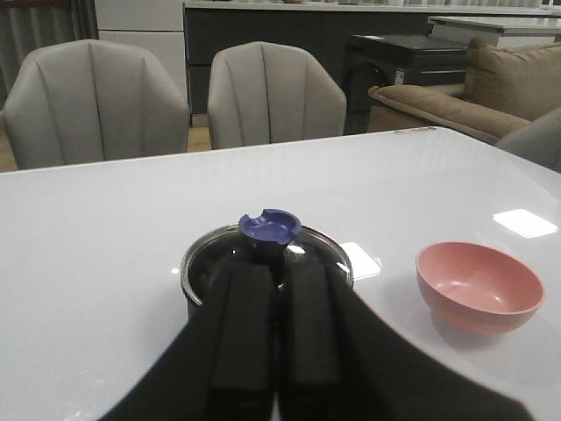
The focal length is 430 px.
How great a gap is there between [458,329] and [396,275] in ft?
0.343

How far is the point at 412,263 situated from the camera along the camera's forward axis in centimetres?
59.9

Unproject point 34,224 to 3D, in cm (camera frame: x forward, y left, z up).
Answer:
(65.4, 37.2, -5.0)

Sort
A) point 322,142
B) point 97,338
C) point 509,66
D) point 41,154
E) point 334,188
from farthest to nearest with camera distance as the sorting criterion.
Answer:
point 509,66 → point 41,154 → point 322,142 → point 334,188 → point 97,338

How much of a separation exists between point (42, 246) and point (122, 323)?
214 millimetres

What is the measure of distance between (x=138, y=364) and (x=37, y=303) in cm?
16.1

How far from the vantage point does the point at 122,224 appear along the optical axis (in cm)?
66.3

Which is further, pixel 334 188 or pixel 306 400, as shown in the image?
pixel 334 188

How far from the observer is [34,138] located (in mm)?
1146

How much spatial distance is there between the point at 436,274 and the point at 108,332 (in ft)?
1.261

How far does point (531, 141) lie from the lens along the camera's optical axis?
1.023 metres

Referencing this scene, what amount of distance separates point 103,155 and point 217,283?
4.389 feet

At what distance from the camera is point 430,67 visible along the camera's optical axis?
2070 millimetres

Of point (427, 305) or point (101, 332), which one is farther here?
point (427, 305)

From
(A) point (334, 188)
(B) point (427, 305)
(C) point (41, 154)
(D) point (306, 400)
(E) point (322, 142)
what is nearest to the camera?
(D) point (306, 400)

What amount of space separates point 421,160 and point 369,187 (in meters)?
0.217

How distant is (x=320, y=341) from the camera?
8.3cm

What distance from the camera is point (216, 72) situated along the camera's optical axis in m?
1.337

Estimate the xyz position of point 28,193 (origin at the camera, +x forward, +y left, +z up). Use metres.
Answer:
(0.741, 0.432, -0.004)

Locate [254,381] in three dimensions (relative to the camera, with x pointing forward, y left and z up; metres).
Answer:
(0.071, 0.004, -0.031)

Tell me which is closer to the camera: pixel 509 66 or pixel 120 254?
pixel 120 254

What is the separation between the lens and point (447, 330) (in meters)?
0.484

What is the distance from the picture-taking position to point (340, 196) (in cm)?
78.5
